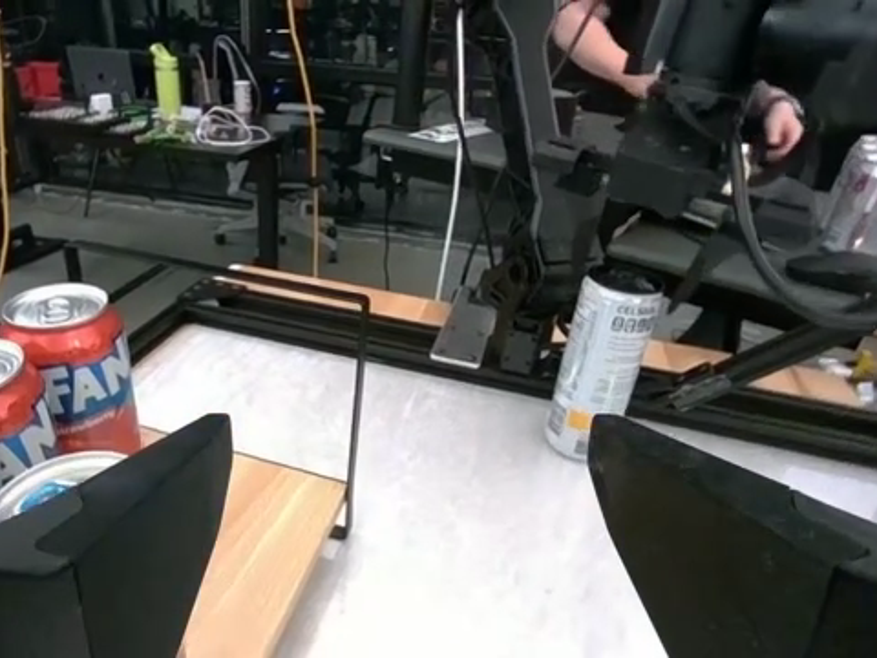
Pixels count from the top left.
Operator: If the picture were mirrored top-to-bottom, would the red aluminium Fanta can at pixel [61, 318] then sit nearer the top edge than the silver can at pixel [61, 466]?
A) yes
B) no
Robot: B)
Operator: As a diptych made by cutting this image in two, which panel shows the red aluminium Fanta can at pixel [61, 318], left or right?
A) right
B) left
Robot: B)
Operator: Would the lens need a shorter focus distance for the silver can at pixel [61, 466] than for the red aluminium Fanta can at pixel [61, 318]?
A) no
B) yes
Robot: B)
